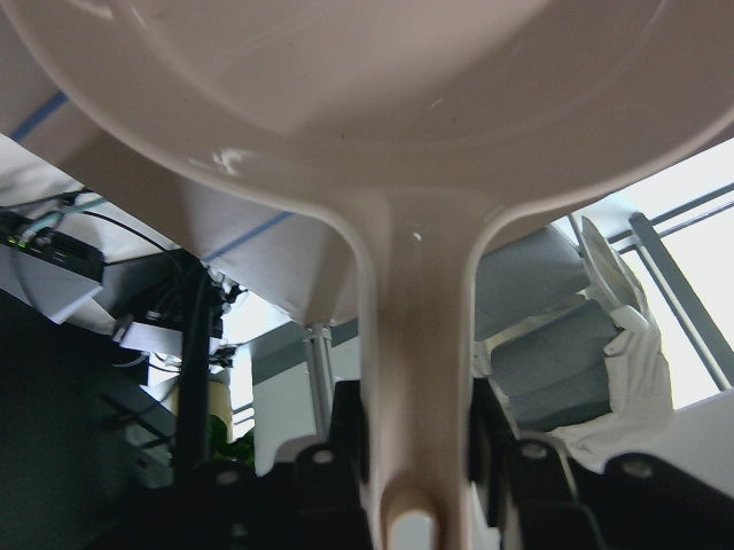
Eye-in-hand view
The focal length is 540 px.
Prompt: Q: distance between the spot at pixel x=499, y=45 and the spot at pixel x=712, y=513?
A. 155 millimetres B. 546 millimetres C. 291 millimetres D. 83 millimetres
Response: A

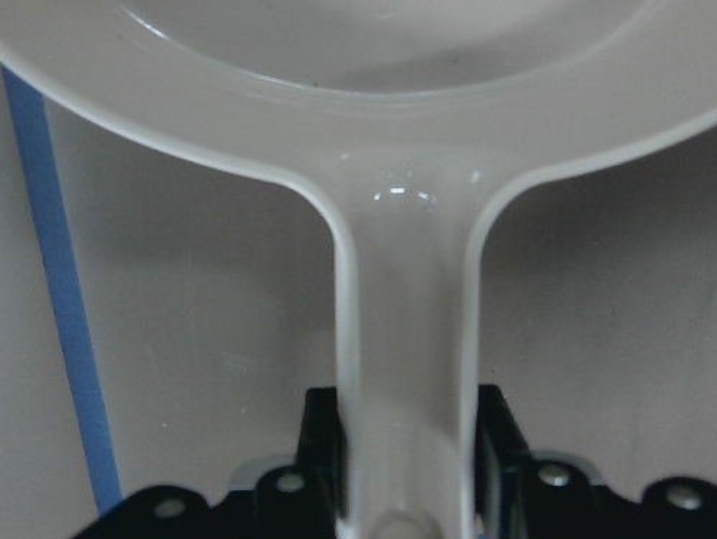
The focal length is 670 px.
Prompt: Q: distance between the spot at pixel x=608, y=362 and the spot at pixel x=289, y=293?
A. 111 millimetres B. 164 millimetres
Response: A

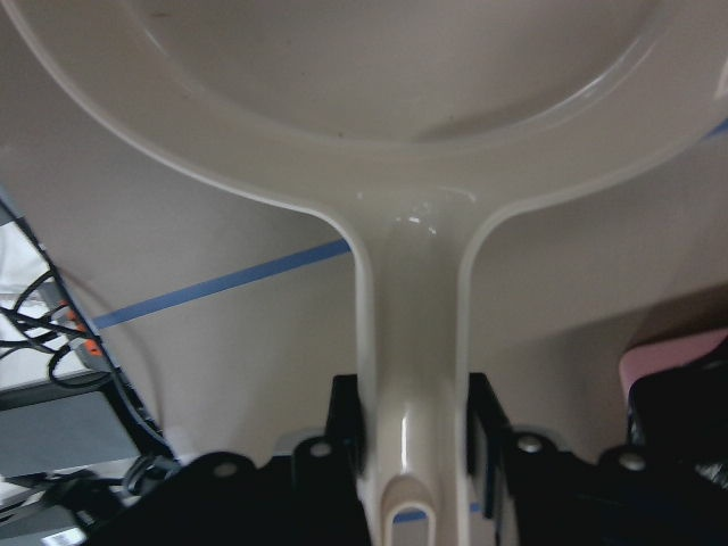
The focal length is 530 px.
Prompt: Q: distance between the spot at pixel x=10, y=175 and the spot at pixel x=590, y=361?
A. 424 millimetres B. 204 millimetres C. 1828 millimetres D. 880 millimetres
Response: A

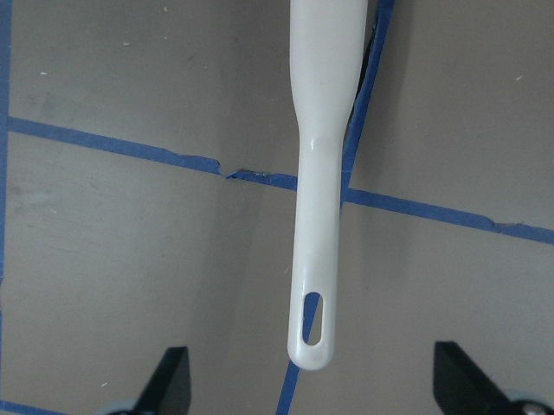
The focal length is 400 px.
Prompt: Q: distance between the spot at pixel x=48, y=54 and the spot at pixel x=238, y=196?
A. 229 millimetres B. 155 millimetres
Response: B

